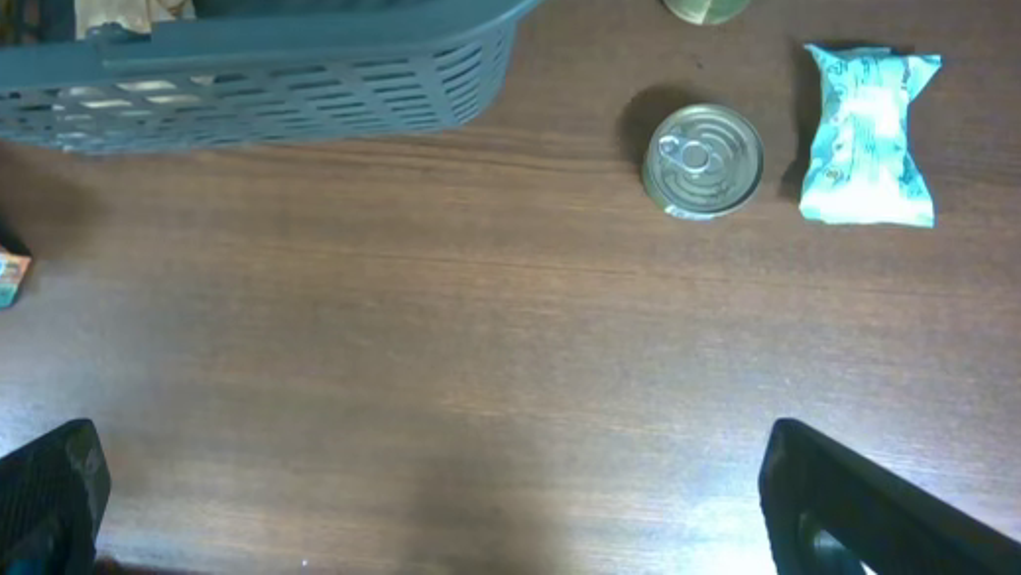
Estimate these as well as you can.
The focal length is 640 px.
the tin can @ (703, 162) camera range	16.9 in
Euclidean the tin can @ (703, 162)–the pale green packet @ (864, 188)	4.1 in
required jaw opening for the tin can @ (703, 162)	3.0 in
